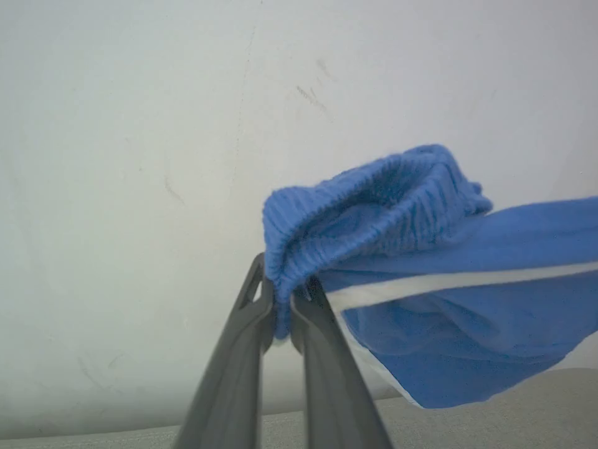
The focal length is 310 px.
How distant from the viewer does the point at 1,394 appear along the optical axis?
39.2cm

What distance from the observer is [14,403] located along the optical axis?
40.2cm

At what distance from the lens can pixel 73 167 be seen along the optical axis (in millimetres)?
253

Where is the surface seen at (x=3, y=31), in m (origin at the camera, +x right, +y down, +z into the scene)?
(-0.208, -0.136, 0.197)

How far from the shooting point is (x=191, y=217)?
0.964 ft

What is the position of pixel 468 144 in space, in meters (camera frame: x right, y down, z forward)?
(0.162, -0.077, 0.295)

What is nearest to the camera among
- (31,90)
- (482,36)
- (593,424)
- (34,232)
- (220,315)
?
(31,90)

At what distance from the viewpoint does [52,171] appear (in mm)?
252

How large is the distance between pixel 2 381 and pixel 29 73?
40.6cm

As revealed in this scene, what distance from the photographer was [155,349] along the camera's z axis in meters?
0.386

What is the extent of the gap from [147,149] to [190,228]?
3.31 inches

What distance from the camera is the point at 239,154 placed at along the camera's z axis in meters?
0.268

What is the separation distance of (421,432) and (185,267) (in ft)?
1.128

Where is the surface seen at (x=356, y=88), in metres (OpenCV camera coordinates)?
(0.048, -0.113, 0.254)

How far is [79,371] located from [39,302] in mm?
127

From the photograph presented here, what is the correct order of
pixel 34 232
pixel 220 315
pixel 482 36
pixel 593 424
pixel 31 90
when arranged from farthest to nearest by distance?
pixel 593 424 → pixel 220 315 → pixel 34 232 → pixel 482 36 → pixel 31 90

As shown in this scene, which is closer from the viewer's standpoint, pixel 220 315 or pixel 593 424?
pixel 220 315

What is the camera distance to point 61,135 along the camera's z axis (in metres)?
0.239

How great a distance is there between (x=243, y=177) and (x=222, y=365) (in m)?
0.233

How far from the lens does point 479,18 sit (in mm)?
238

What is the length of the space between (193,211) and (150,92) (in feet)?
0.357

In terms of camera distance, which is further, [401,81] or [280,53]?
[401,81]
